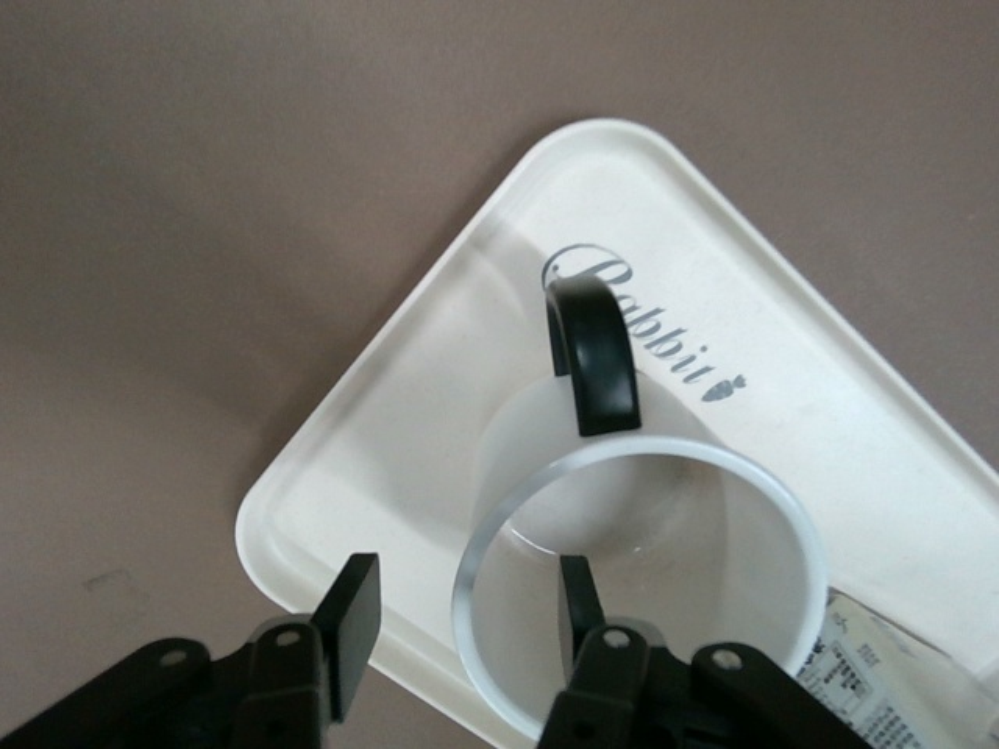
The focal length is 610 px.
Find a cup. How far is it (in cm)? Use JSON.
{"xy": [703, 550], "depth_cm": 21.0}
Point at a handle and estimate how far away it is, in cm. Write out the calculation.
Location: (590, 347)
Edge pixels: (580, 276), (603, 432)
Span in the image = sqrt((603 - 580)^2 + (432 - 276)^2) = 158 px
Real span: about 4.1 cm
Distance from the camera = focal length * real span / span in the image = 610 * 4.1 / 158 = 15.8 cm
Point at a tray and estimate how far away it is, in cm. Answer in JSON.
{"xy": [729, 328], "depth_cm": 21.9}
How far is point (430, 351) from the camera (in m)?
0.218
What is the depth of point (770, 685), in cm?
10.1
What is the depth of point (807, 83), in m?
0.200
